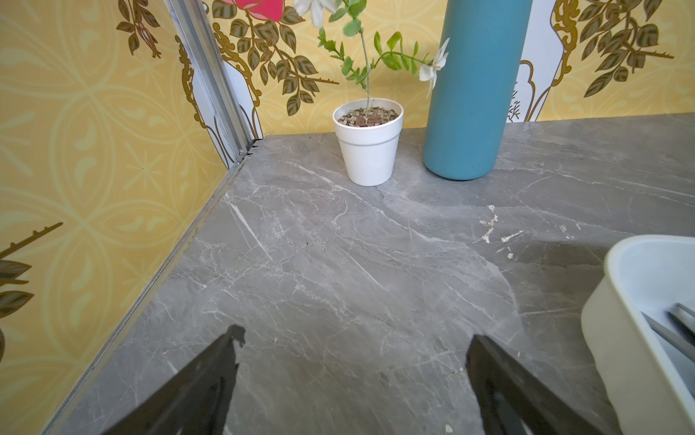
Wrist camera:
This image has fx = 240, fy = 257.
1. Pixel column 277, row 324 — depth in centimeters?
21.5 centimetres
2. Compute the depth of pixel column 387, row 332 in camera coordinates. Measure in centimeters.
20.1 centimetres
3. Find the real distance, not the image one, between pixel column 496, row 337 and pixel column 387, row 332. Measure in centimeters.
8.4 centimetres
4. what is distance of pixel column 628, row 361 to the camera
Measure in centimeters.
13.6 centimetres
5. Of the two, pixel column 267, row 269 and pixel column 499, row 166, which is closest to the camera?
Pixel column 267, row 269
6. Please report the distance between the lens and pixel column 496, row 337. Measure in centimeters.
19.1 centimetres
